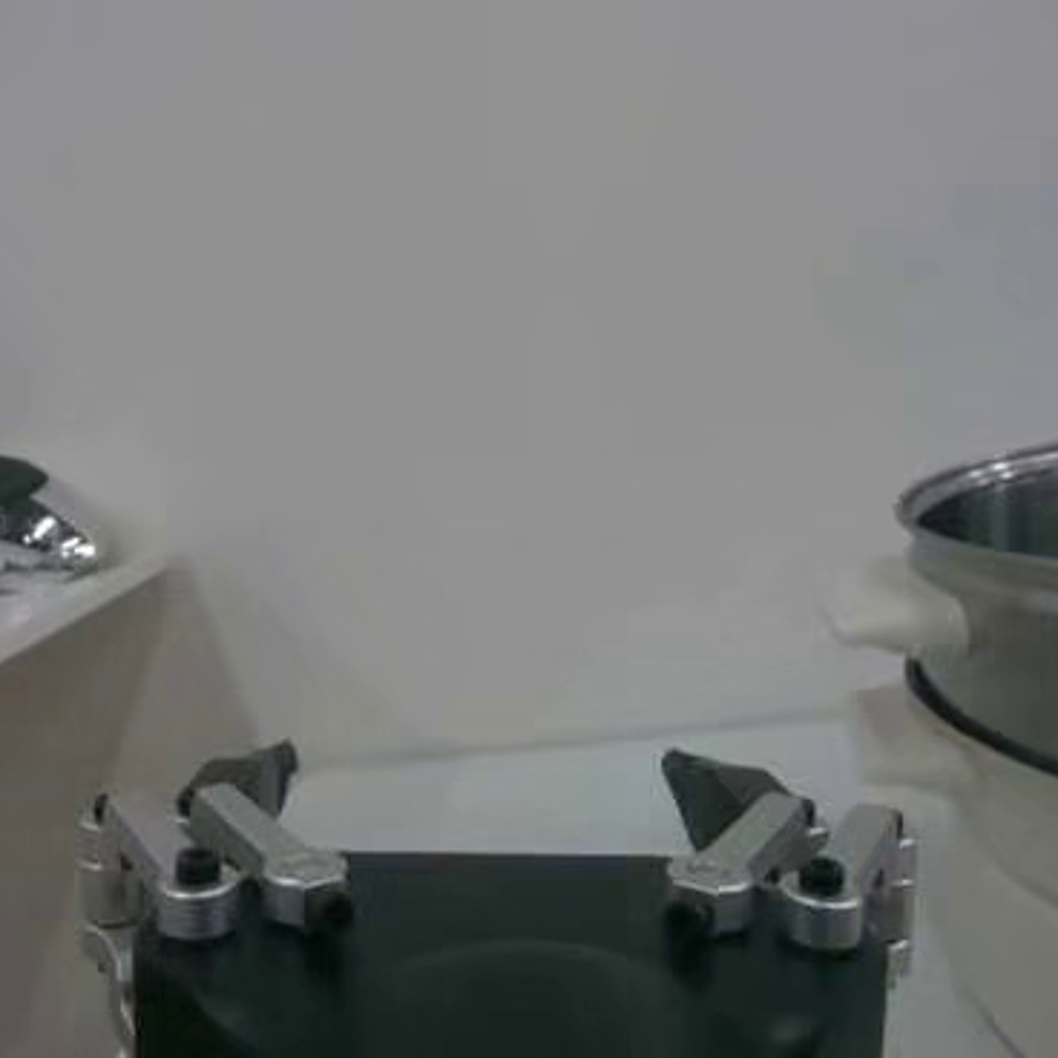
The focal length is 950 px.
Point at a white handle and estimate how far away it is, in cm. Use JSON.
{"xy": [892, 616], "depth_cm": 36.0}
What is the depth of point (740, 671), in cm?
73.1
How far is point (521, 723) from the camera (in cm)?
76.4
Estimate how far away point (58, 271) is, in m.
0.763
